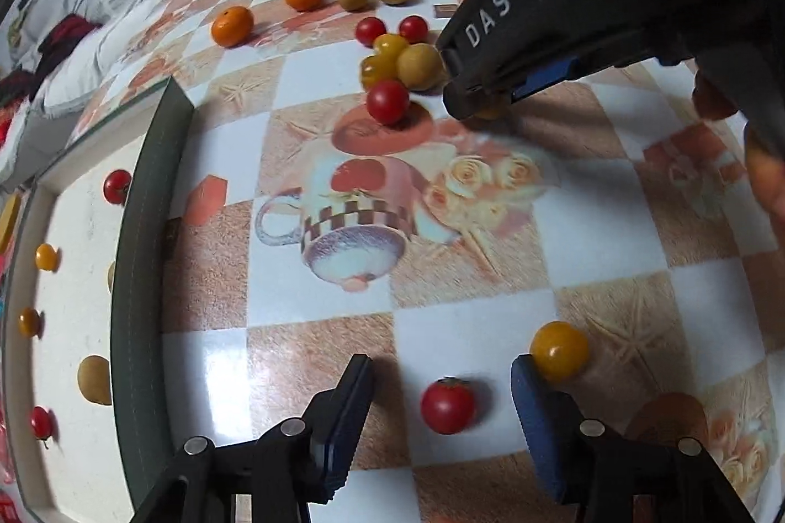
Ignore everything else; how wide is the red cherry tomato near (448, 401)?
1.9 cm.
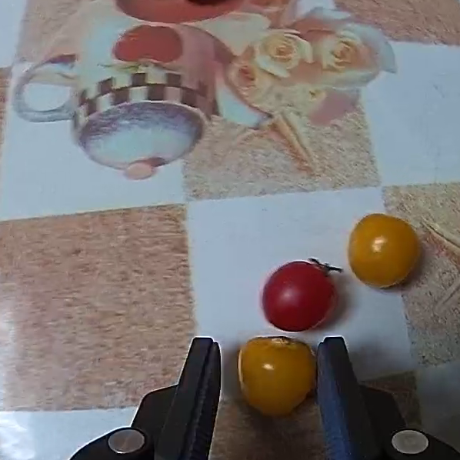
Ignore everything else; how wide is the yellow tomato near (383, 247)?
2.2 cm.
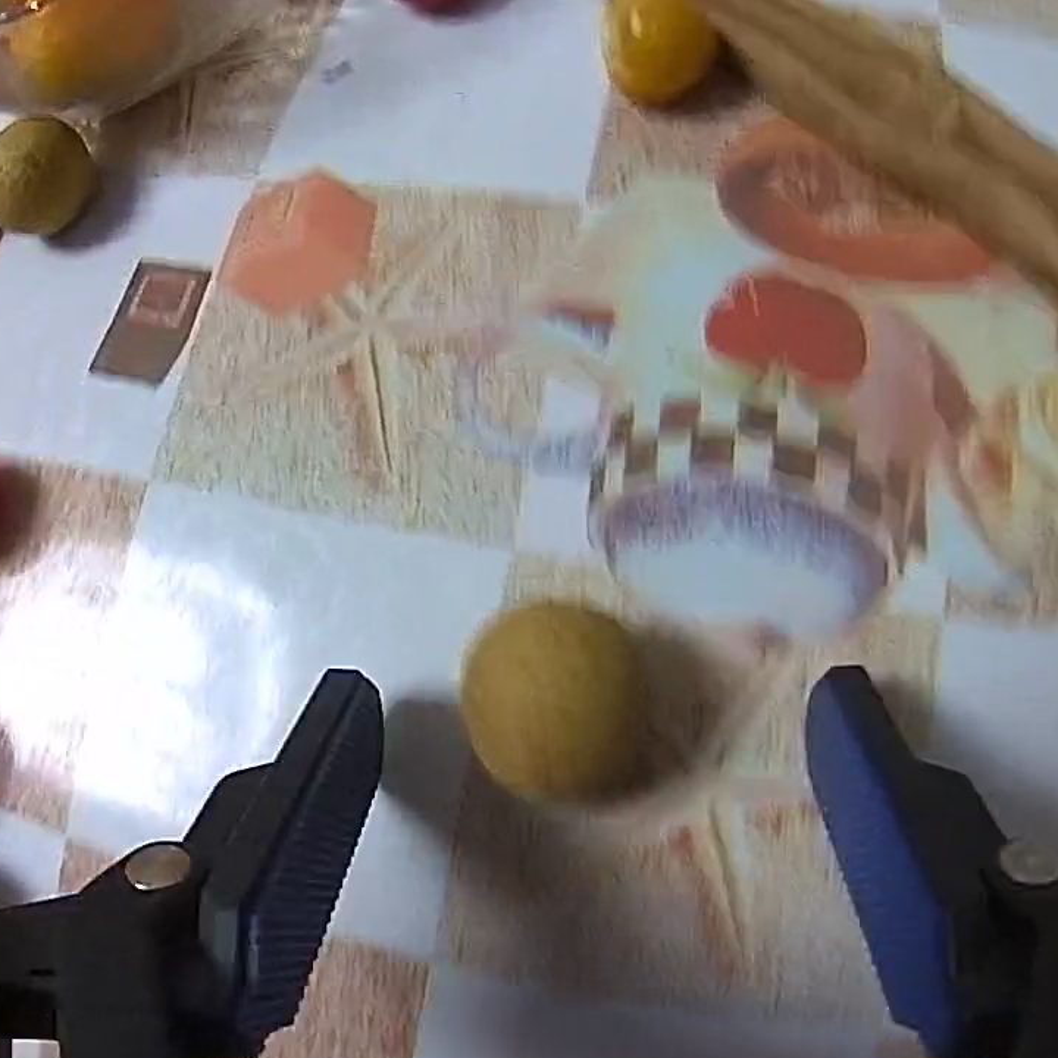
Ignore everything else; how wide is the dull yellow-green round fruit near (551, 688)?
2.4 cm.
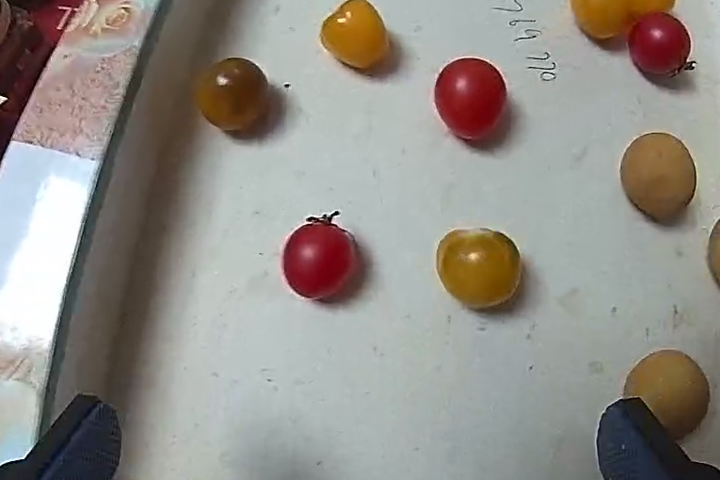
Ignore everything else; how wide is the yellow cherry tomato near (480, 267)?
2.3 cm.
